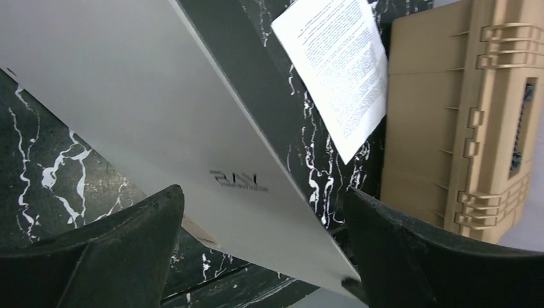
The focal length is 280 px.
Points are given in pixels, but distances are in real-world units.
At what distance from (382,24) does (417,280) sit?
57.6 cm

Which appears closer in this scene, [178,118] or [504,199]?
[178,118]

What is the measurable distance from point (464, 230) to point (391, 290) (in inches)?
19.32

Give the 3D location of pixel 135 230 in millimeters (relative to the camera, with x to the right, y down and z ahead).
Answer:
(-44, 24, 92)

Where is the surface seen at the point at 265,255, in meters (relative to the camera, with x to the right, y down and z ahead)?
(-0.001, 0.087, 0.246)

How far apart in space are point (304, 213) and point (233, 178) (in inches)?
1.67

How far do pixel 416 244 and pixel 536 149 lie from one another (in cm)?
70.8

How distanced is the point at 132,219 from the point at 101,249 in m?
0.021

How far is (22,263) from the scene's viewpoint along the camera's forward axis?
0.049 m

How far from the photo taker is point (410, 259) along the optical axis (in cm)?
7.8

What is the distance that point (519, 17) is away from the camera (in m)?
0.387

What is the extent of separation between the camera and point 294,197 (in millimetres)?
135

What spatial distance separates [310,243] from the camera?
17.0cm

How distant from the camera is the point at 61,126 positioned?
26.4 cm

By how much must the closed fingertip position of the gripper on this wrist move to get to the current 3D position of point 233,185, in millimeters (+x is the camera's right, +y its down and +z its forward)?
(-17, -1, 10)

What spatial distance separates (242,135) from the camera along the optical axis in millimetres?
115

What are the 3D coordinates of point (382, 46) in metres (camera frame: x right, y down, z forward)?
(0.228, -0.218, 0.545)

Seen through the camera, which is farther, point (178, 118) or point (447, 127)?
point (447, 127)

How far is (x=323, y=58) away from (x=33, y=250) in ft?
1.508

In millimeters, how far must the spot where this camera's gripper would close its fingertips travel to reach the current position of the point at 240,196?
23

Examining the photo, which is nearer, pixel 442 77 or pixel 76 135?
pixel 76 135

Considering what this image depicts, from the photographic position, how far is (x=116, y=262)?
80mm

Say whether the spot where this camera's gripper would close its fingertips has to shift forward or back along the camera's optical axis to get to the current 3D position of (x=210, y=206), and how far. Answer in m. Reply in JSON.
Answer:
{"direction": "forward", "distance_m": 0.065}

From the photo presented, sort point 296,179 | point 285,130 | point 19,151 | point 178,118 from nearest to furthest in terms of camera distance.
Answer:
point 178,118
point 19,151
point 285,130
point 296,179

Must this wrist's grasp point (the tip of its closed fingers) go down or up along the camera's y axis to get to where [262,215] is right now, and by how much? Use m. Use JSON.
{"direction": "down", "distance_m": 0.019}

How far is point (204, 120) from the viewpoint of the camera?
12.1 cm

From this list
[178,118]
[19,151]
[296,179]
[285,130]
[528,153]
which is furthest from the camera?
[528,153]
